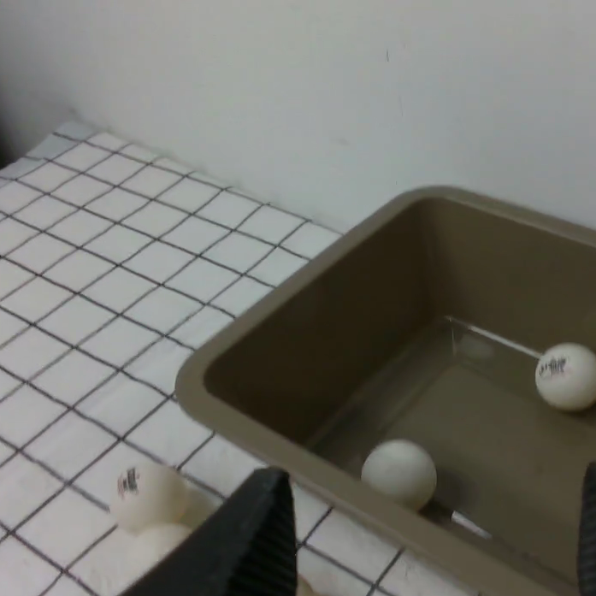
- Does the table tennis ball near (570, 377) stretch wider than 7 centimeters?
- No.
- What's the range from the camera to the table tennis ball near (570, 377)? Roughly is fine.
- 45 centimeters.
